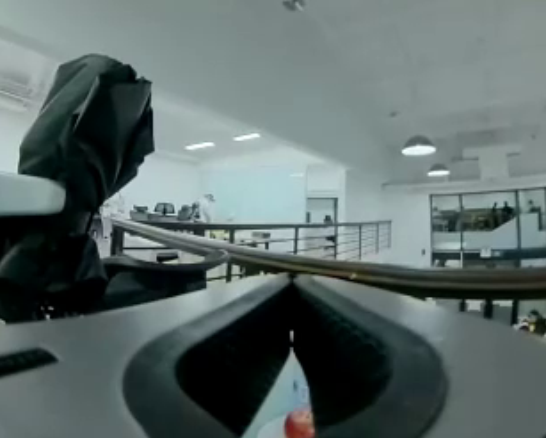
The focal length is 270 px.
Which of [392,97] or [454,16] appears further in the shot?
[392,97]

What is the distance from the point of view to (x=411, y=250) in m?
6.588

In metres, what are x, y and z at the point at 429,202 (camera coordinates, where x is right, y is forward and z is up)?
(4.005, 6.301, 0.273)

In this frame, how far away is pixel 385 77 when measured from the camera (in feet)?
12.738

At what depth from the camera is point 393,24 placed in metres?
2.653

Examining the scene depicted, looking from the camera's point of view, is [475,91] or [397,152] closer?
[475,91]

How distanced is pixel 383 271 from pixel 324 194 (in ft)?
17.370

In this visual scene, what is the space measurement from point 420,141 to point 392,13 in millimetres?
2017

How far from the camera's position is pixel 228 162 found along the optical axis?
6163 mm

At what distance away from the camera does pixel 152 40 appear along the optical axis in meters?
2.017

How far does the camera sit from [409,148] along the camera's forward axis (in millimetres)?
3783

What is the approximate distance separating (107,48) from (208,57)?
3.504 ft

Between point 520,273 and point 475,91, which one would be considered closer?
point 520,273

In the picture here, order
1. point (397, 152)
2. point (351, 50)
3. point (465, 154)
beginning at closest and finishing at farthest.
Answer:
point (351, 50) → point (465, 154) → point (397, 152)

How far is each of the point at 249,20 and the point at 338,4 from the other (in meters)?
1.155

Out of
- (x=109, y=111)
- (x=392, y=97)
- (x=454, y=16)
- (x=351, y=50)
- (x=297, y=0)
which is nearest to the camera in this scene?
(x=109, y=111)

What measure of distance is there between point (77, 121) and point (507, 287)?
0.881 meters

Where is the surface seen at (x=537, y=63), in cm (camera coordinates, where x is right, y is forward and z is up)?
(431.9, 262.1, 220.7)

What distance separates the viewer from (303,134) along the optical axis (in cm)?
387.0

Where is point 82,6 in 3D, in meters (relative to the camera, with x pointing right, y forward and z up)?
(-1.649, 1.510, 1.602)

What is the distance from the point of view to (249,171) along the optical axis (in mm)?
6099

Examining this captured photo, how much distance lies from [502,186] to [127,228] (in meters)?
7.551

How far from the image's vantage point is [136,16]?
6.054 ft
